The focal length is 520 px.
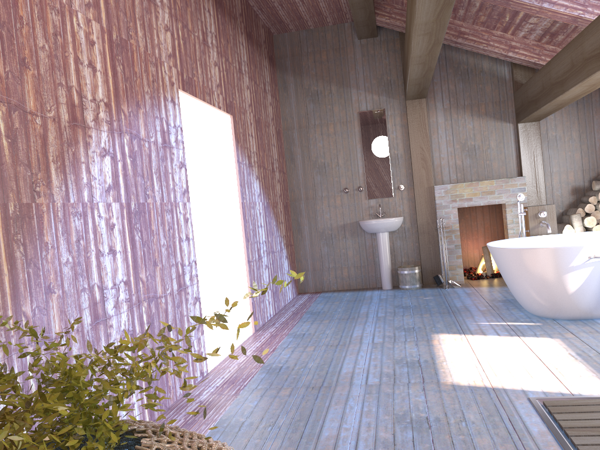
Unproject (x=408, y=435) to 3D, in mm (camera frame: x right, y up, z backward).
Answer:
(527, -1025, -2535)

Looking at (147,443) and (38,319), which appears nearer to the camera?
(147,443)

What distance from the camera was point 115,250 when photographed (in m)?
2.84

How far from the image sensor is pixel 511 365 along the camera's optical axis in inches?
134

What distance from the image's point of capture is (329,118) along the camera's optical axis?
7.16m

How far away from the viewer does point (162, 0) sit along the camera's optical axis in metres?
3.75

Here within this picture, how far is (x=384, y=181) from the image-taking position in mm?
7031

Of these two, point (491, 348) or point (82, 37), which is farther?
point (491, 348)

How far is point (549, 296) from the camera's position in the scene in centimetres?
432

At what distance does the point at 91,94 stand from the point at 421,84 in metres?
4.21

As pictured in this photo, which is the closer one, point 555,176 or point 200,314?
point 200,314

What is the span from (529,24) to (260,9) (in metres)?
3.07

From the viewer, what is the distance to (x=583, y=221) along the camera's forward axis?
6188 millimetres

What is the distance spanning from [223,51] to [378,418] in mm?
3706

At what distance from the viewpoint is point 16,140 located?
218 cm

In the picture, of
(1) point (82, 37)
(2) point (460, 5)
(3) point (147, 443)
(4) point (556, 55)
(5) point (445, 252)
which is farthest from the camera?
(5) point (445, 252)

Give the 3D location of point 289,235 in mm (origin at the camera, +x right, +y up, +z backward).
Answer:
(-140, -148, -7102)

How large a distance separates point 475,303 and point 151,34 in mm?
4033

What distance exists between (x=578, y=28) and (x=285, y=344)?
4.31 meters

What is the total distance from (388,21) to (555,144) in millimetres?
2652

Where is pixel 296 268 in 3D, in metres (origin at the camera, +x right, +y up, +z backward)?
(-0.05, -0.61, -7.31)

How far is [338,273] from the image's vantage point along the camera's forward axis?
7226 millimetres

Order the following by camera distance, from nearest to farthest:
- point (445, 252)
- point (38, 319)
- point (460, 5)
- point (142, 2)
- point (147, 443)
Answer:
point (147, 443)
point (38, 319)
point (142, 2)
point (460, 5)
point (445, 252)
